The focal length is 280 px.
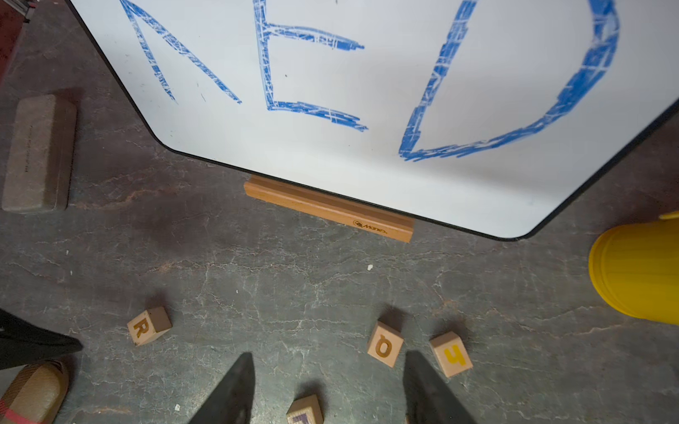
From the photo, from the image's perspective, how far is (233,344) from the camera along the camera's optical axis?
34.3cm

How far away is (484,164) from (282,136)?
0.570 ft

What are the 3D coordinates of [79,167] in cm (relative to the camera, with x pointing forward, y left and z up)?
(40.5, 39.2, 6.2)

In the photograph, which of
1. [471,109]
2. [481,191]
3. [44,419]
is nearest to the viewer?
[471,109]

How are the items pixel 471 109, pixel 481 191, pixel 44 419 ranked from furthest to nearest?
pixel 44 419 > pixel 481 191 > pixel 471 109

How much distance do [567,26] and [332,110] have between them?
144 mm

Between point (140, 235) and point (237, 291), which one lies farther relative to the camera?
point (140, 235)

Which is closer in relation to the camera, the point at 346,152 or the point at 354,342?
the point at 346,152

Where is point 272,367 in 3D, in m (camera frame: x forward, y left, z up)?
(0.335, 0.082, -0.175)

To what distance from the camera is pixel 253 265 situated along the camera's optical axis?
35.7cm

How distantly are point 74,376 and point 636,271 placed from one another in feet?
2.114

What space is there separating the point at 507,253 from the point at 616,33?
23.5cm

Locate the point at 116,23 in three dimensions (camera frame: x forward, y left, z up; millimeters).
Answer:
(217, 180, 141)

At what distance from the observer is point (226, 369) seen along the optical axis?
33.9 centimetres

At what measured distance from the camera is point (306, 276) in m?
0.350

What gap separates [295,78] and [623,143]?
0.218 metres

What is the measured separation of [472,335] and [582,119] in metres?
0.233

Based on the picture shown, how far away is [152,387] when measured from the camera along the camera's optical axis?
343 millimetres

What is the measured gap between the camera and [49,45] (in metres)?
0.449

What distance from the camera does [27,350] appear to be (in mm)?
199

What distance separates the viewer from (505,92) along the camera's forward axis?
0.179 meters

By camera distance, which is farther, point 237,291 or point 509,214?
point 237,291

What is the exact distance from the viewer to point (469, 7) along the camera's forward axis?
0.151 m
